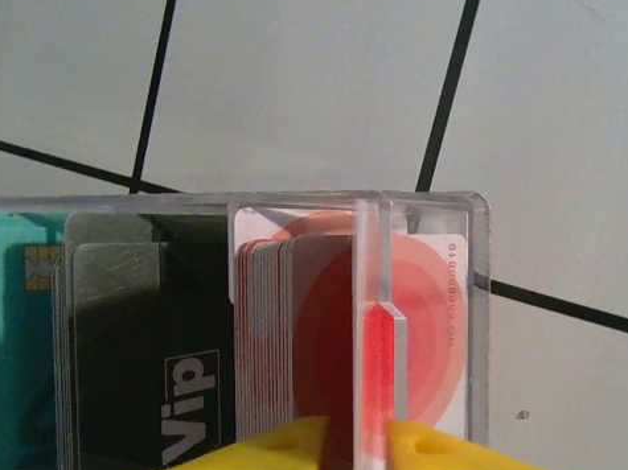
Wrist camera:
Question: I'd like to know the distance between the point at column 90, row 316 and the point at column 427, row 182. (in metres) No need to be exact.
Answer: 0.09

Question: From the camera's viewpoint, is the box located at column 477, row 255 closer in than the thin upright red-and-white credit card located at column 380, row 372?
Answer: No.

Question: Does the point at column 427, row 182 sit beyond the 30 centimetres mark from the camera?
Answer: No.

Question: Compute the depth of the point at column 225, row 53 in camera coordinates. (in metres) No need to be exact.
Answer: 0.18

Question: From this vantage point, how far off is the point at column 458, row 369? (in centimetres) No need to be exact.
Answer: 13

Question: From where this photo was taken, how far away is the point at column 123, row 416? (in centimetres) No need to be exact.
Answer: 12

